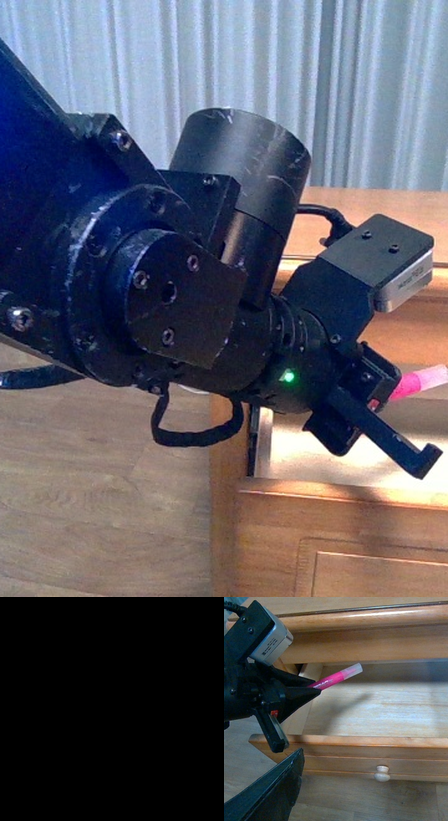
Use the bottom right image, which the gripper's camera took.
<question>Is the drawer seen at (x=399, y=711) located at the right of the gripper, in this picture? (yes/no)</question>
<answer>Yes</answer>
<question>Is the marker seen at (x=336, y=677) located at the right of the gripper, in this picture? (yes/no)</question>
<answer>No</answer>
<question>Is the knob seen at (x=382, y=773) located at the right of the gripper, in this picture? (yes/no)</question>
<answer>Yes</answer>
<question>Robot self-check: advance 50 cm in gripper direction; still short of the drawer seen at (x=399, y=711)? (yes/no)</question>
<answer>No</answer>
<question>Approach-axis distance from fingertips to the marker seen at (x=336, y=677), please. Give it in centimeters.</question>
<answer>20.7 cm</answer>
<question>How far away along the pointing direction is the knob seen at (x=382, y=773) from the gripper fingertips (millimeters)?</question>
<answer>113 mm</answer>
